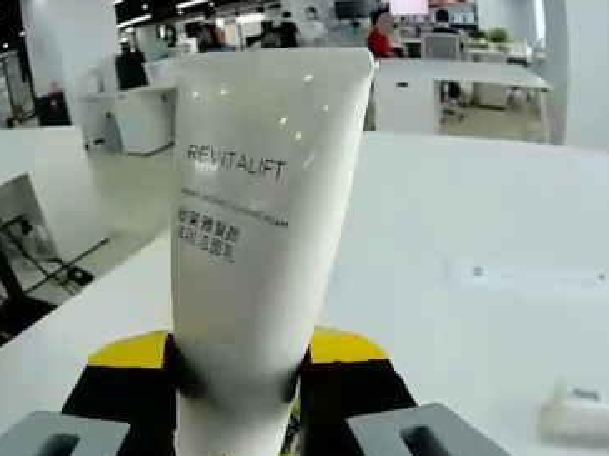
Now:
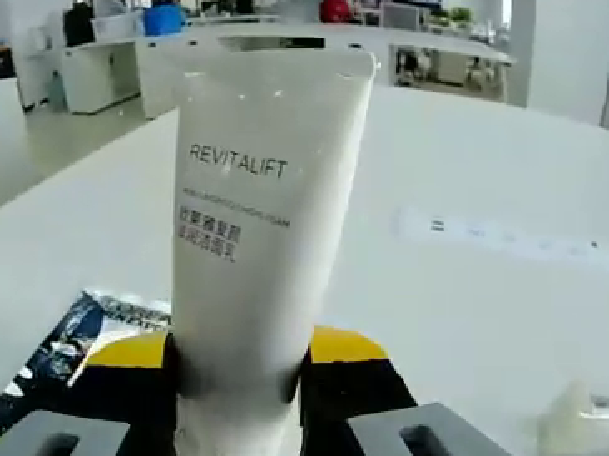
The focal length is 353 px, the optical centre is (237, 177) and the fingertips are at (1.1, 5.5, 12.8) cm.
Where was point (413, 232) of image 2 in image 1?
[458, 280]
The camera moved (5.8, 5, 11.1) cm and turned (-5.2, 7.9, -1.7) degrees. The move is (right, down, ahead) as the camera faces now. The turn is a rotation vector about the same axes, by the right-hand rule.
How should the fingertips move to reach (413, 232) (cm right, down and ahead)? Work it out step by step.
Match in image 1: (458, 280)
Lens distortion: too large to triangulate
Depth by eye ≈ 29.1 cm
Right of the camera ≈ 16.1 cm
Down from the camera ≈ 5.0 cm
From the fingertips = (right, down, depth) - fingertips = (16.1, 5.0, 29.1) - (1.1, 5.5, 12.8) = (15.0, -0.5, 16.3) cm
Between the fingers? no
